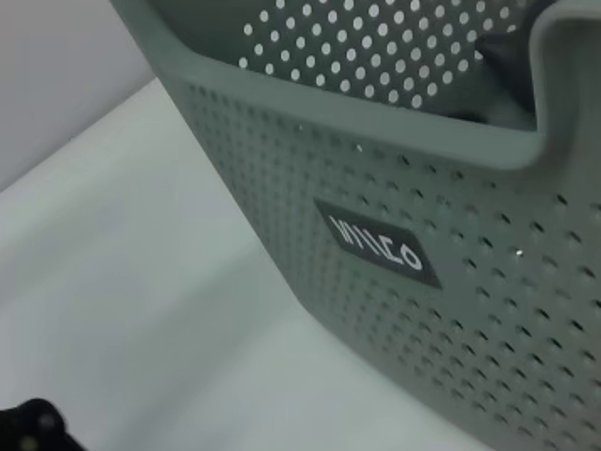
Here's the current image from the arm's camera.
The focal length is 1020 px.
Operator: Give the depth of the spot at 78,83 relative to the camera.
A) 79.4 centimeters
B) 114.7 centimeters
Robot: A) 79.4 centimeters
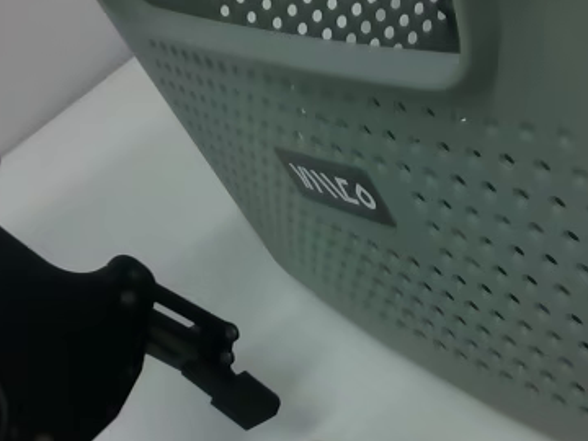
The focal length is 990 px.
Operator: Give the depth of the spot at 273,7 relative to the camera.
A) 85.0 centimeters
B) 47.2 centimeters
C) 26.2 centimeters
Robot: B) 47.2 centimeters
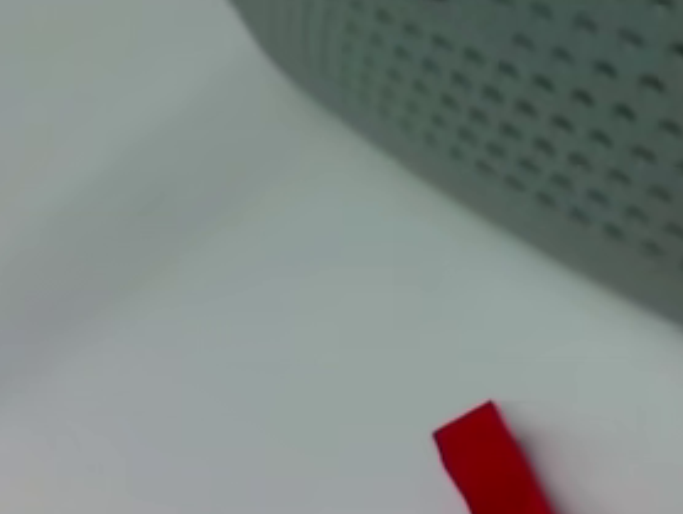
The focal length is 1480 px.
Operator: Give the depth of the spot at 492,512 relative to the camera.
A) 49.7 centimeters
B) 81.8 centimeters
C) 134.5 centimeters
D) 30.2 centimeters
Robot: D) 30.2 centimeters
